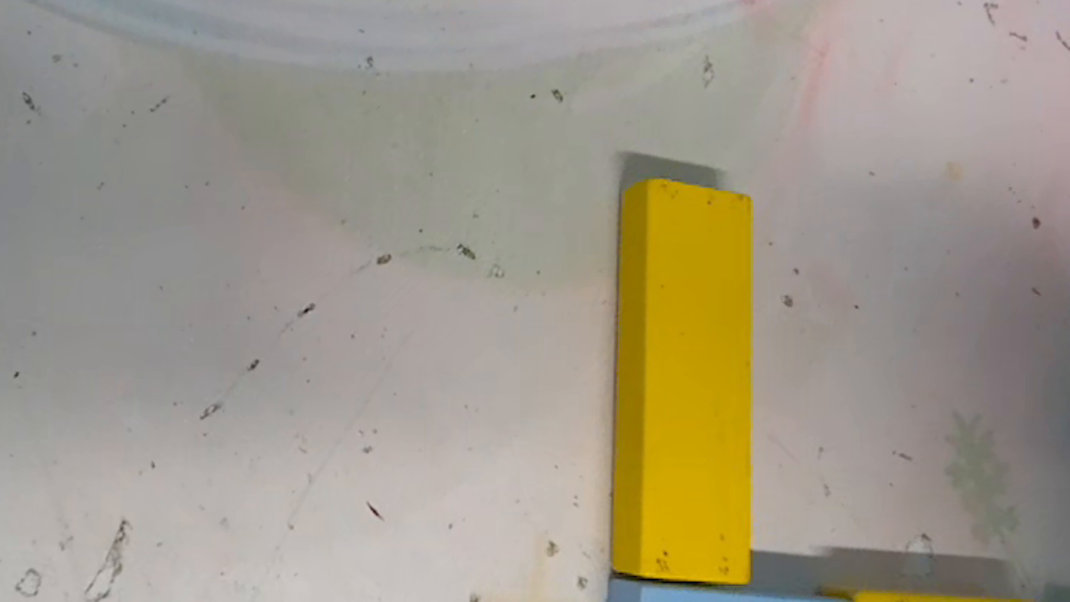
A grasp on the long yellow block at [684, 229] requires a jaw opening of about 3 cm.
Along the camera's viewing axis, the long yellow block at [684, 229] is 24 cm out.
